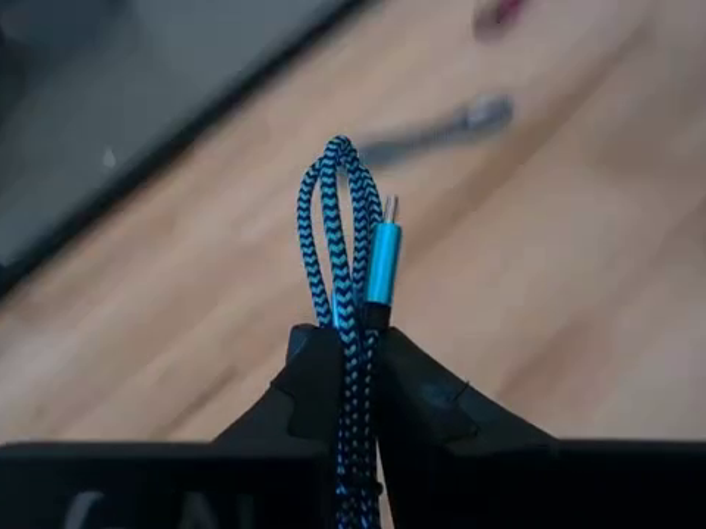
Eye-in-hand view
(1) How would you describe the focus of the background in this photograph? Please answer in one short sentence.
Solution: The background is blurred and out of focus.
(2) Work out which of the teal connector seen at (384,265) and the spot at pixel (137,222) is closer to the camera.
Solution: The teal connector seen at (384,265).
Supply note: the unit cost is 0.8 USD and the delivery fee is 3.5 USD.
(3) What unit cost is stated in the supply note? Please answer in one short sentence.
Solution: The stated unit cost is 0.8 USD.
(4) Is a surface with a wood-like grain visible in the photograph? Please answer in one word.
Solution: Yes
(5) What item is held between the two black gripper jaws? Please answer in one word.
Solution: Cable
